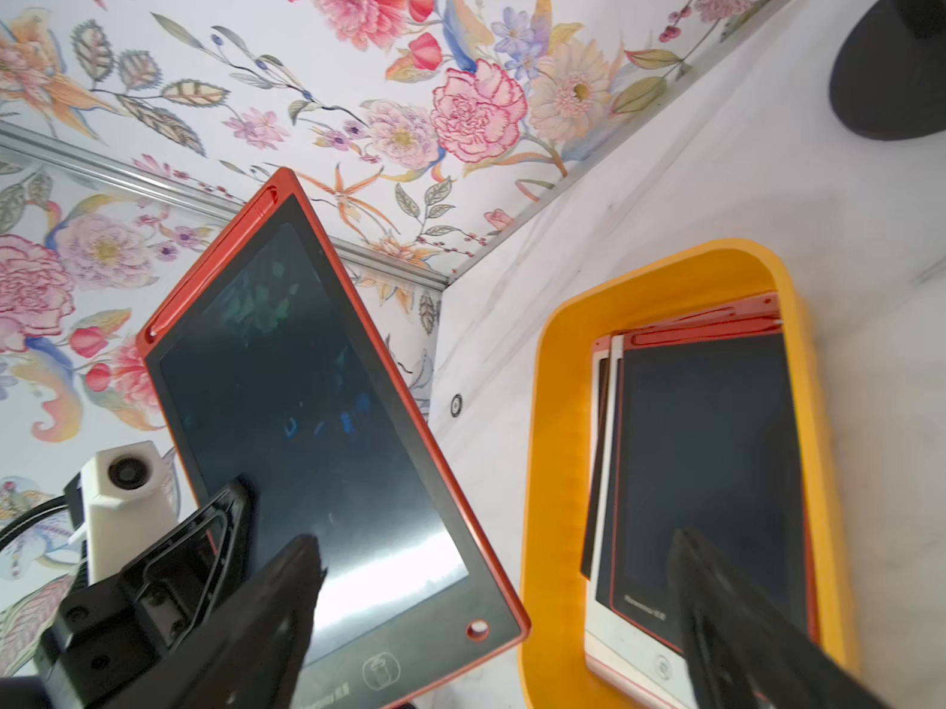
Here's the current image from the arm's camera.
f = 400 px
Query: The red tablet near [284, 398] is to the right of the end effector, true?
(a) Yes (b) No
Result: b
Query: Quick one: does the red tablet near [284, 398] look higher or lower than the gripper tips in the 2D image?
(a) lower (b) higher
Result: b
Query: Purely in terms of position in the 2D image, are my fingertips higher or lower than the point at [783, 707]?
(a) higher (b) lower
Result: a
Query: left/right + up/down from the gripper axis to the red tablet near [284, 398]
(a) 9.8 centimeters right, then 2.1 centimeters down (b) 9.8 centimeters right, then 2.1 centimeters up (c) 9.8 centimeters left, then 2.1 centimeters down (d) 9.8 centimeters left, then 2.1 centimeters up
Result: c
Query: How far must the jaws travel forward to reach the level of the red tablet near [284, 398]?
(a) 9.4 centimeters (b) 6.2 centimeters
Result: a
